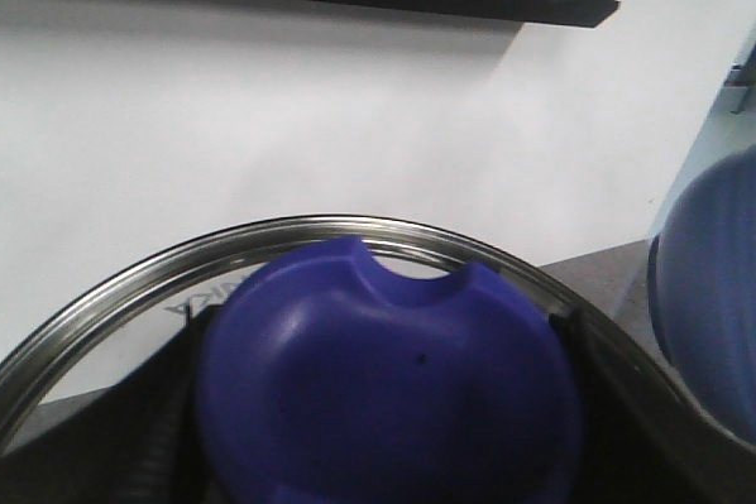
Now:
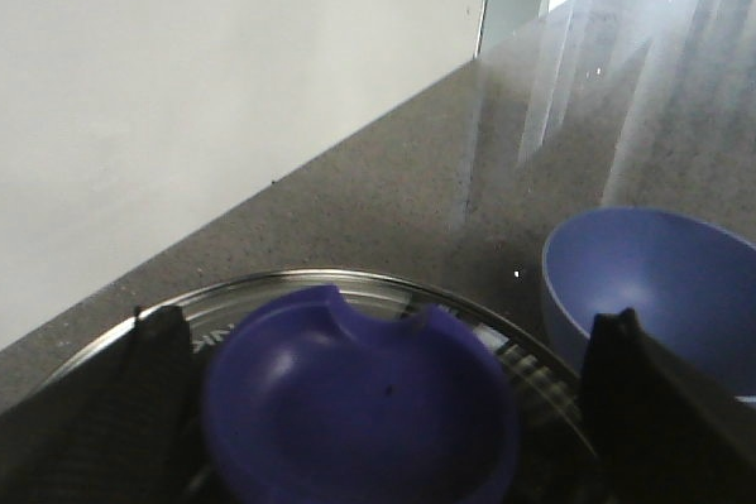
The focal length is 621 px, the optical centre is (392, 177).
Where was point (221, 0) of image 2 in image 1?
[472, 157]
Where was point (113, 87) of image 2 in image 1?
[388, 197]
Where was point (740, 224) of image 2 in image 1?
out of view
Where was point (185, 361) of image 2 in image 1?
on the gripper
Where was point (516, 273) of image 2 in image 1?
hidden
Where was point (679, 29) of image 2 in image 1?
out of view
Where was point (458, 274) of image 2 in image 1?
hidden
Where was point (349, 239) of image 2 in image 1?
hidden
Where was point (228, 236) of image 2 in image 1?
hidden
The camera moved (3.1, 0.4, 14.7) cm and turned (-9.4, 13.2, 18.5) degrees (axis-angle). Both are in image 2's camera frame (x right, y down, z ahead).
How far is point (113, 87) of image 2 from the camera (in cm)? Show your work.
In image 1: (388, 197)
Lens distortion: small
Without the rotation = (388, 197) rotated by (9.4, -13.2, -18.5) degrees = (234, 119)
Parallax in x = 234 − 113 = 121 px
Pixels from centre = 234 − 392 = -158 px
Depth = (focal length × move right − pixels from centre × move ahead) ÷ parallax = (621 × 3.1 − (-158) × 14.7) ÷ 121 = (1925.1 − (-2322.6)) ÷ 121 = 4247.7 ÷ 121 = 35.1 cm
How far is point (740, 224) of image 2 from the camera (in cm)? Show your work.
In image 1: out of view, so can't triangulate
Depth by eye ≈ 52.3 cm
